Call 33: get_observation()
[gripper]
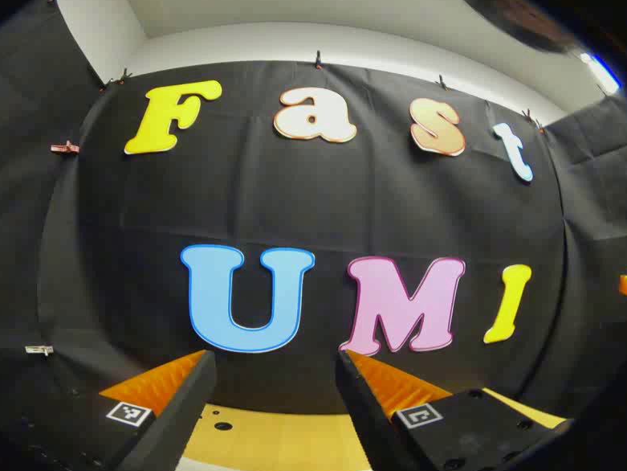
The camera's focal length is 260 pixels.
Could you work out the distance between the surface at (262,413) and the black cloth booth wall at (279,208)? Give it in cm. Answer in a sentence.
The segment joining the surface at (262,413) and the black cloth booth wall at (279,208) has a length of 77.2 centimetres.
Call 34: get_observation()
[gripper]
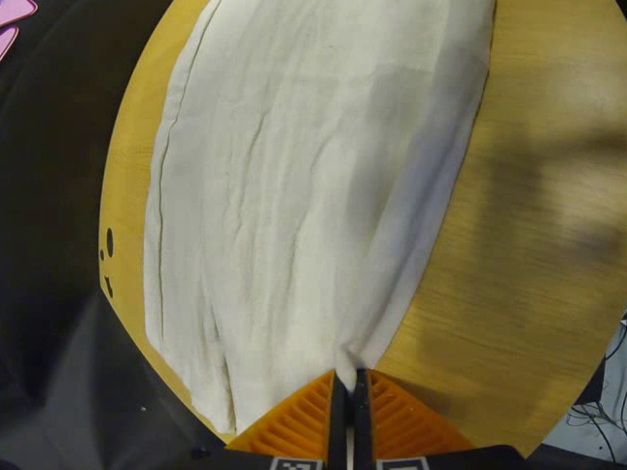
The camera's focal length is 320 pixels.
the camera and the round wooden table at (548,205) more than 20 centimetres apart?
No
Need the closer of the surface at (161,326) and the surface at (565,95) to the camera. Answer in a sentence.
Of the surface at (161,326) and the surface at (565,95), the shallower in depth is the surface at (565,95).
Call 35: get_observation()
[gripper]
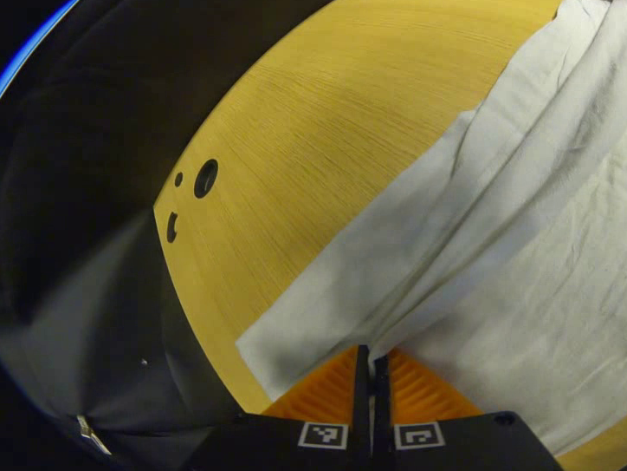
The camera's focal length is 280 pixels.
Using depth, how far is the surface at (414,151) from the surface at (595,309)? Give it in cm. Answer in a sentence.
The distance from the surface at (414,151) to the surface at (595,309) is 15.3 centimetres.
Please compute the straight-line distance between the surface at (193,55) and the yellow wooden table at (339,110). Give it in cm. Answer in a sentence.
Taking depth into account, the surface at (193,55) and the yellow wooden table at (339,110) are 27.9 centimetres apart.
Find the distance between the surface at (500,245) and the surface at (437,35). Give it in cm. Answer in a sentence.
Between the surface at (500,245) and the surface at (437,35), the distance is 23.1 centimetres.
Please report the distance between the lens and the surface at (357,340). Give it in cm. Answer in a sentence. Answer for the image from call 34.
The depth of the surface at (357,340) is 13.2 centimetres.
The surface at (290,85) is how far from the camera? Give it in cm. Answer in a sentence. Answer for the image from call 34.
The z-distance from the camera to the surface at (290,85) is 15.9 centimetres.
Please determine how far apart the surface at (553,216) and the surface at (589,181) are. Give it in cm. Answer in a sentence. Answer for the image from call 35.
The surface at (589,181) lies at a distance from the surface at (553,216) of about 3.2 centimetres.
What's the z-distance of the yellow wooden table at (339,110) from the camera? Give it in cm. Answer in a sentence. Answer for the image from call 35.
The z-distance from the camera to the yellow wooden table at (339,110) is 22.0 centimetres.
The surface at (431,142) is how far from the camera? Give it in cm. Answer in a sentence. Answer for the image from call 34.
From where the picture was taken, the surface at (431,142) is about 10.9 centimetres away.
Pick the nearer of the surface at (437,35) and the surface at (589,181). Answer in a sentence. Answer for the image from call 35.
Of the surface at (589,181) and the surface at (437,35), the one nearer the lens is the surface at (589,181).
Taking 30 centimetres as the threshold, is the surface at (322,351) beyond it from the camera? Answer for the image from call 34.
No
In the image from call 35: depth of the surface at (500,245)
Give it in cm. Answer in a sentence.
The surface at (500,245) lies at roughly 11.2 centimetres from the camera.
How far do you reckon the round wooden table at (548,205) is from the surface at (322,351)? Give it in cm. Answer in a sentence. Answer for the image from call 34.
Measured point to point, the round wooden table at (548,205) and the surface at (322,351) are 12.6 centimetres apart.
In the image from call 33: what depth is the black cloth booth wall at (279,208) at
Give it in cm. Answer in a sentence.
The black cloth booth wall at (279,208) sits 65.0 centimetres from the camera.
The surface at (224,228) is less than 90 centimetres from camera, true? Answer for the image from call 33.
Yes
